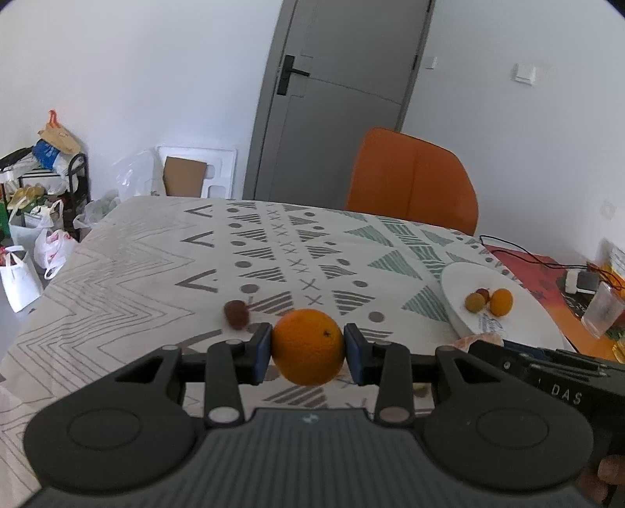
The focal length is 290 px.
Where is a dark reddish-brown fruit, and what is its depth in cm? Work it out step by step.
Pixel: (237, 314)
Edge pixels: (232, 300), (242, 328)
Size in the image = sqrt((242 - 232)^2 + (328 - 300)^2) = 30 px
Real size ≈ 2.5 cm
Distance from the camera = focal length * real size / size in the image = 290 * 2.5 / 30 = 24.2 cm
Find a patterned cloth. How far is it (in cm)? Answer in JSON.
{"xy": [150, 279], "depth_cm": 26.3}
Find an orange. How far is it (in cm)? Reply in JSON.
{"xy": [307, 341], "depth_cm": 12.6}
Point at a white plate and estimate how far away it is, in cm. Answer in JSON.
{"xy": [528, 325], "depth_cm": 32.1}
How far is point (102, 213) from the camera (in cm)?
123.2
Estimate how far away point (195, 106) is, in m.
1.322
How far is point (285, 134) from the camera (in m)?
1.529
